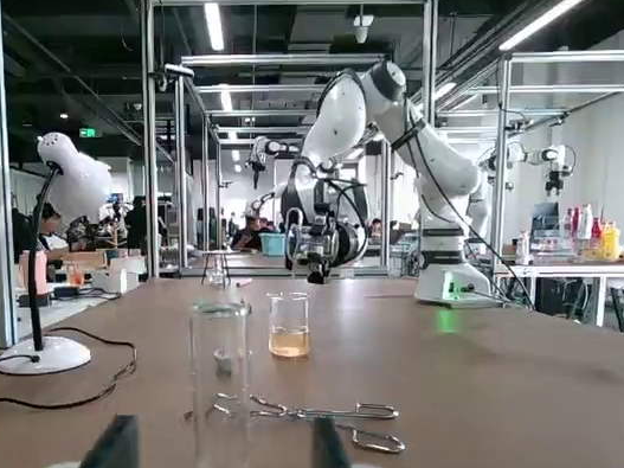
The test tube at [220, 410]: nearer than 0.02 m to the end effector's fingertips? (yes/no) yes
